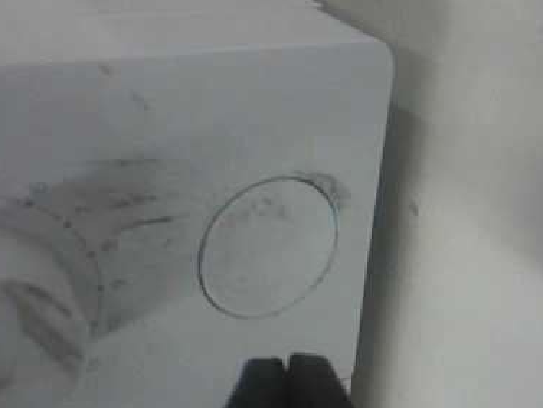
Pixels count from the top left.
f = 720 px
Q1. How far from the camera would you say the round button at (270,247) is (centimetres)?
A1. ~16 cm

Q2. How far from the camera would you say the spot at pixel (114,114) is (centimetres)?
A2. ~13 cm

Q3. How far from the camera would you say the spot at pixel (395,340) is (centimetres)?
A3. ~20 cm

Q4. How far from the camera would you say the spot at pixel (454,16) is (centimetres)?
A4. ~17 cm

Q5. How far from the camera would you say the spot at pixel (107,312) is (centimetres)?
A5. ~15 cm

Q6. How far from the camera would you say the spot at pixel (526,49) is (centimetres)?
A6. ~15 cm

